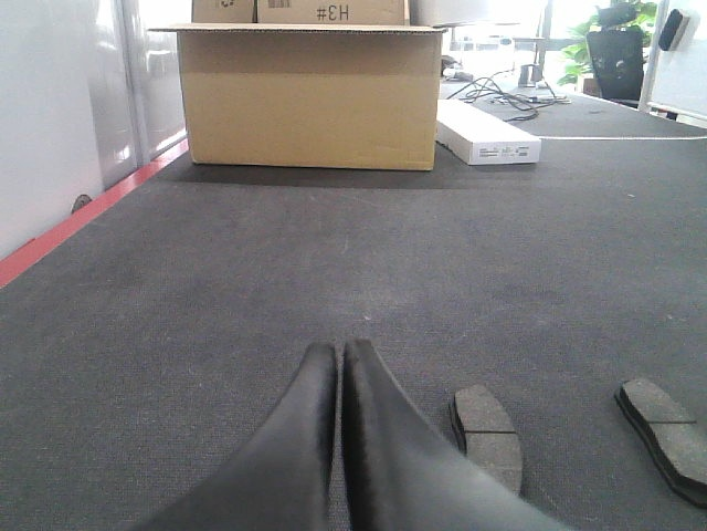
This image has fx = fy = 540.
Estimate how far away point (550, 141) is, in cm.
126.7
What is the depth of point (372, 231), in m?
0.708
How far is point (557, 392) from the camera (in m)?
0.401
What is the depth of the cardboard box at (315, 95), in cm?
95.1
